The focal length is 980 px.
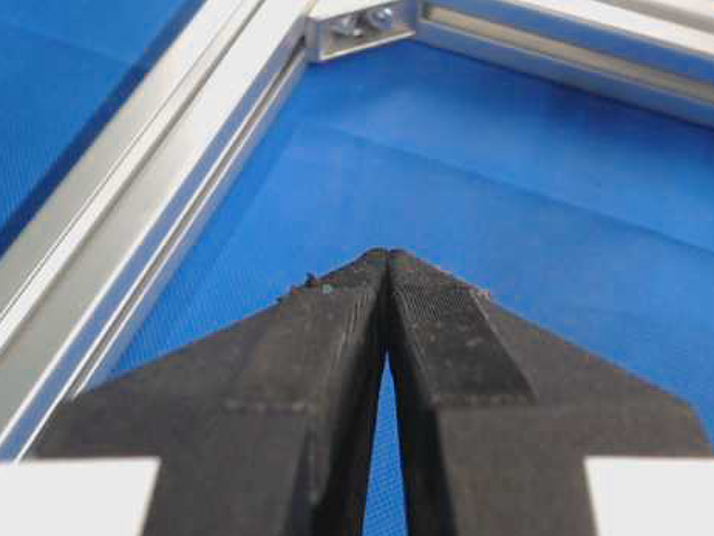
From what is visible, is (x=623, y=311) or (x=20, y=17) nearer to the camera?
(x=623, y=311)

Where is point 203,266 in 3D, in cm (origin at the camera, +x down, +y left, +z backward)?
(0.0, 4.0, -25.8)

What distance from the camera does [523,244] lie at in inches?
10.52

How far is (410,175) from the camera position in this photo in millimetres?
280

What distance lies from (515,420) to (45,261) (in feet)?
0.60

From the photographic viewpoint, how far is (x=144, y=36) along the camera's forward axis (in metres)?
0.31

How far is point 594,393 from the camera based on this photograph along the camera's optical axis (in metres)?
0.08

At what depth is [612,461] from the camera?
0.225 feet

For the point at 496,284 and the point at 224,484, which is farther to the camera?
the point at 496,284

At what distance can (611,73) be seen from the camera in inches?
11.46

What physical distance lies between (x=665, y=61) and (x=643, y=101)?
1.5 centimetres

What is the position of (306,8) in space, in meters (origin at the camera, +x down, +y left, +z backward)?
(-0.076, 0.015, -0.285)

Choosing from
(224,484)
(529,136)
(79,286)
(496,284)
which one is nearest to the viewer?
(224,484)

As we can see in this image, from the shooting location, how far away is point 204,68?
0.902 ft

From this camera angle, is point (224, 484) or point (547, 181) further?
point (547, 181)

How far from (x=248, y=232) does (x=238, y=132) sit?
30 mm

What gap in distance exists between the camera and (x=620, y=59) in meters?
0.29

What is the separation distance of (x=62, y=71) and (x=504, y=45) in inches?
5.32

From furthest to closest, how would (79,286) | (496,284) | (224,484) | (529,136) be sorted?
(529,136)
(496,284)
(79,286)
(224,484)

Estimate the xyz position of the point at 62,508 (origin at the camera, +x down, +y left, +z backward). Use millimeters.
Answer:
(16, 19, -66)

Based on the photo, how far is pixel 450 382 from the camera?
82mm

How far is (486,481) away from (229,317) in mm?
187
